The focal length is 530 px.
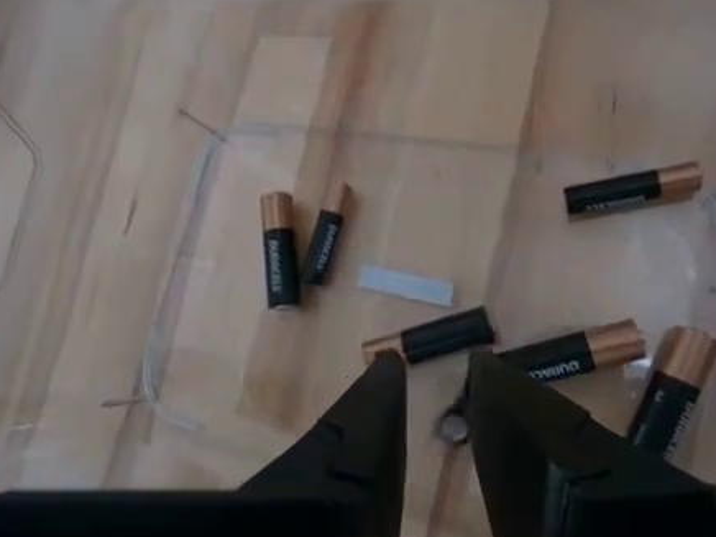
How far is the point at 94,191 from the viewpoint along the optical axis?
0.942 feet

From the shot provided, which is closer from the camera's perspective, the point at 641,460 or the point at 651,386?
the point at 641,460

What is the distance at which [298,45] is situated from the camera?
25.4cm

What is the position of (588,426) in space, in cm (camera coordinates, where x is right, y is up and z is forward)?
(3.1, -2.1, 7.0)

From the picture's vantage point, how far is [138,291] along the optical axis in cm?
26.5

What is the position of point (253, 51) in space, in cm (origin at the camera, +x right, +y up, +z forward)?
(-5.0, 10.5, 26.3)

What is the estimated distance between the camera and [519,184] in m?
0.204

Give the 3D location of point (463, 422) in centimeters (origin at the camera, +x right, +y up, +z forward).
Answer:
(4.0, -5.8, 19.7)

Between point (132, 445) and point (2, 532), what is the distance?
0.787ft

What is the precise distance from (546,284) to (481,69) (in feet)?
0.303

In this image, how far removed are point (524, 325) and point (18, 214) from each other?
28.1 centimetres

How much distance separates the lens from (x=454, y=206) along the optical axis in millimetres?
213

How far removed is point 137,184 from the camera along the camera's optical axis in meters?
0.277

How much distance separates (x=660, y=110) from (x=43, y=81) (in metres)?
0.323

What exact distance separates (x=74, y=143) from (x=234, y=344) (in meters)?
0.155

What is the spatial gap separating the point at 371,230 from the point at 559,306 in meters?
0.081

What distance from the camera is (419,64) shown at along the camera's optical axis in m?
0.229

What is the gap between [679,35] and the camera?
19.1 centimetres

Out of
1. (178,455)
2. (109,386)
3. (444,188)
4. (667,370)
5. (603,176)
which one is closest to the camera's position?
(667,370)

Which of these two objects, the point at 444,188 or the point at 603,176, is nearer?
the point at 603,176

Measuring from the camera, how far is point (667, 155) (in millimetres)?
187

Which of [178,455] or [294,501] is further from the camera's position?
[178,455]

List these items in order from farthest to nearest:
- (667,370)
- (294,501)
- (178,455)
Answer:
1. (178,455)
2. (667,370)
3. (294,501)
